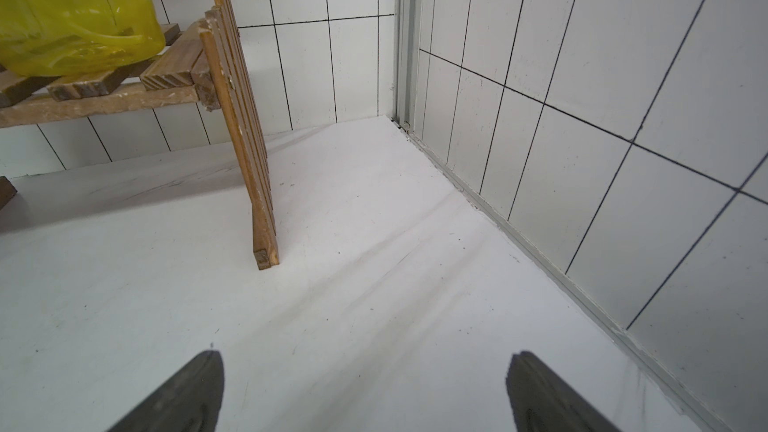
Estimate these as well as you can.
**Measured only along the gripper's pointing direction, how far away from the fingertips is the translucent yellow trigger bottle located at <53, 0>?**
That'd be 11.1 centimeters.

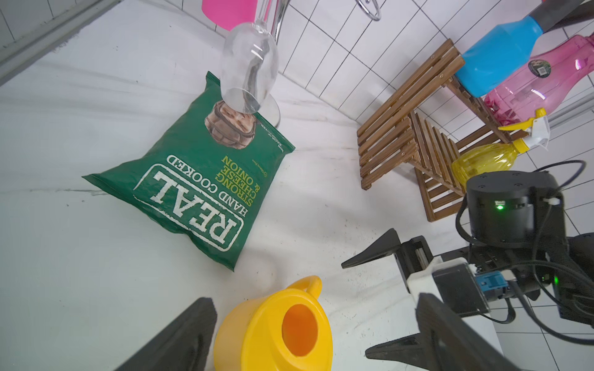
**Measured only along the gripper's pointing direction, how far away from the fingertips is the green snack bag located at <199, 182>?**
That'd be 18.6 centimeters.

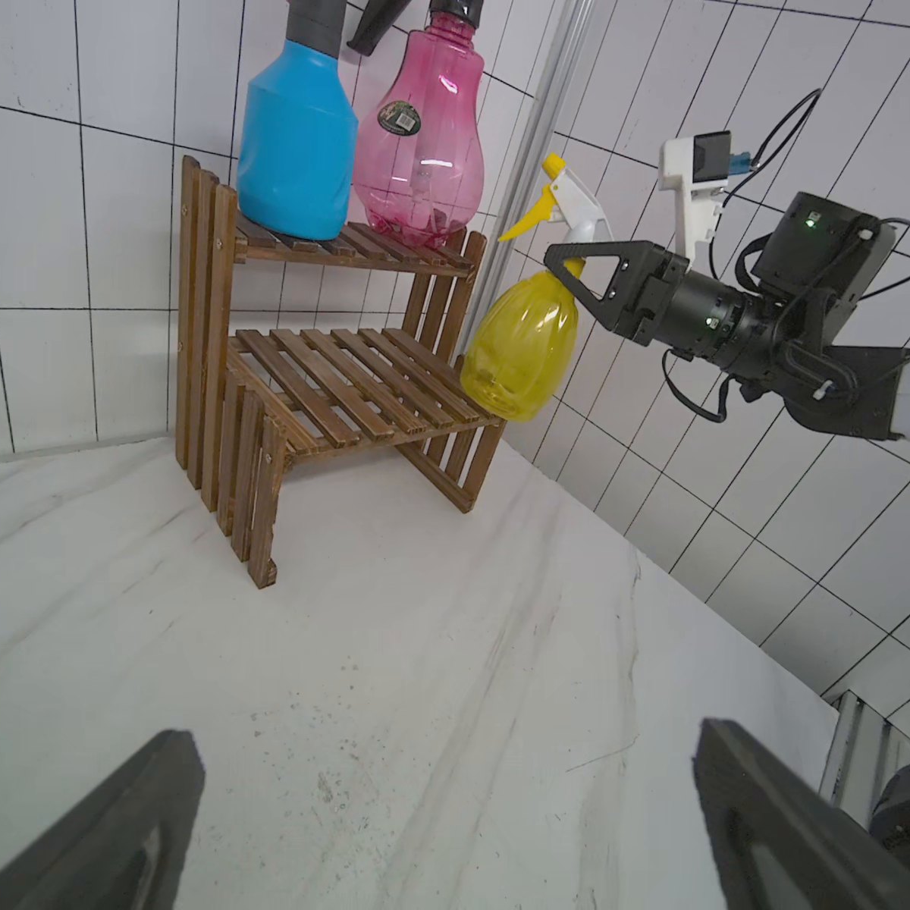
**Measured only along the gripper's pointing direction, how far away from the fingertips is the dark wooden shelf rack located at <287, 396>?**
That'd be 38.2 centimeters.

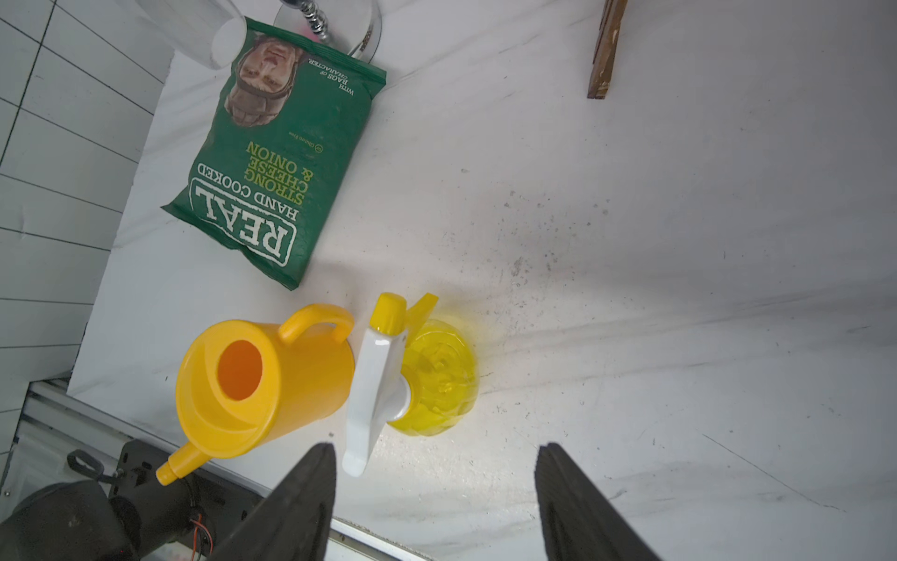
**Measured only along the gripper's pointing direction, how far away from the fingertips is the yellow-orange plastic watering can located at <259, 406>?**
That'd be 10.4 centimeters.

